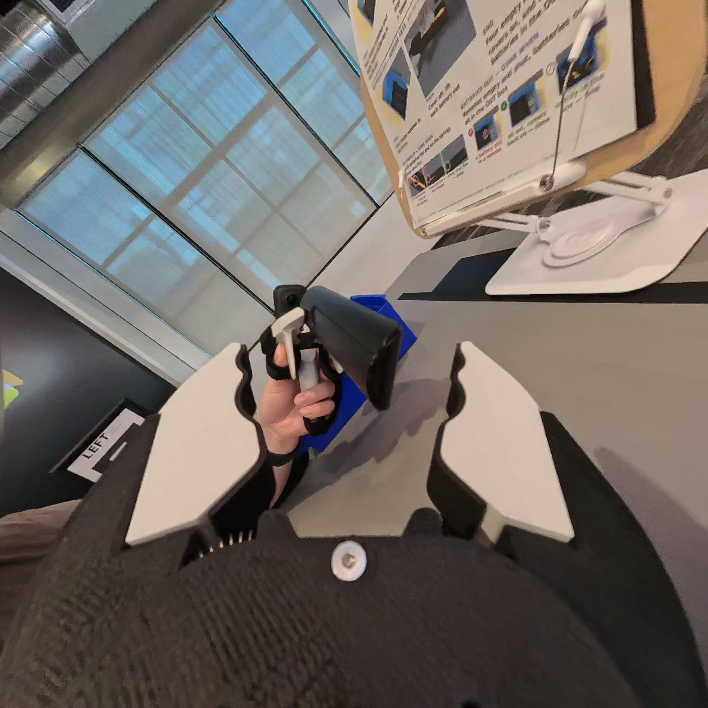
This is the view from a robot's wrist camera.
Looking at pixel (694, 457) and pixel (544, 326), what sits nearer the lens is pixel (694, 457).
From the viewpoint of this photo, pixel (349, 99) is 2.9 metres away.
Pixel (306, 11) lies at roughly 2.7 metres from the camera.
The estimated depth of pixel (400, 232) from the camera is 3.1 metres.
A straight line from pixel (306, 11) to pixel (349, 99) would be 0.8 metres long.
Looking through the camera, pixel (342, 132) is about 2.9 metres away.
